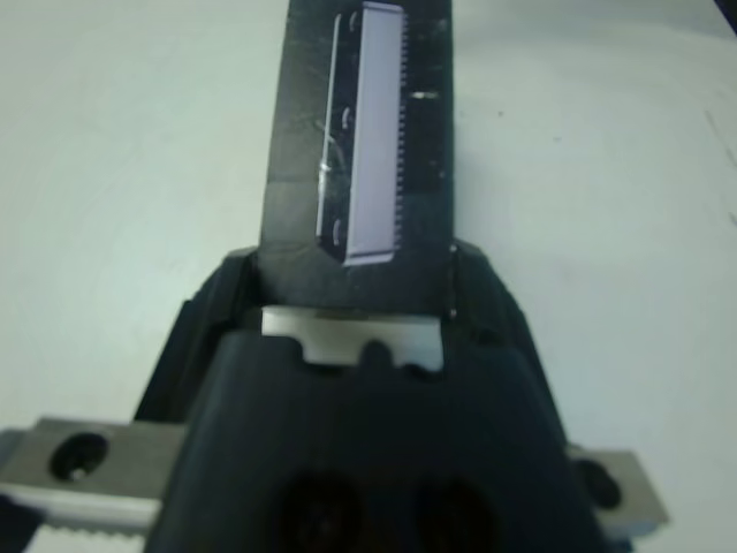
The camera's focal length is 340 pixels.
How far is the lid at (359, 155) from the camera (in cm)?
10.3
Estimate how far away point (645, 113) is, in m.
0.181
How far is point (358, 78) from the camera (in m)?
0.107
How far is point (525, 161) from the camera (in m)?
0.167
